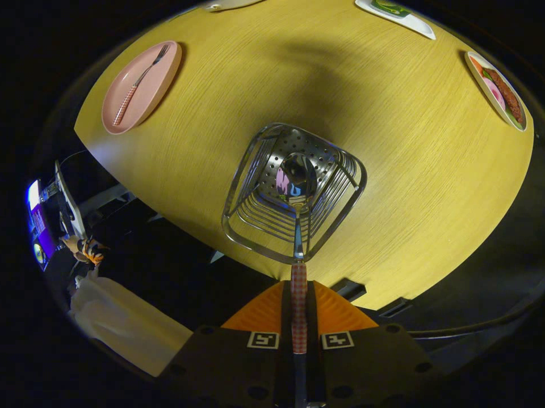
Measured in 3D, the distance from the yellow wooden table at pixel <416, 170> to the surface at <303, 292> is 200 mm.
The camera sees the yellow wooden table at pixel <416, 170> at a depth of 171 mm.
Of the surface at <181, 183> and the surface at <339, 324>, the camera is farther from the surface at <181, 183>.
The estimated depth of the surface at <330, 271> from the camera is 255 mm.
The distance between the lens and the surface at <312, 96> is 165 mm.
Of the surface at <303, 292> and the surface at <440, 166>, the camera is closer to the surface at <303, 292>.
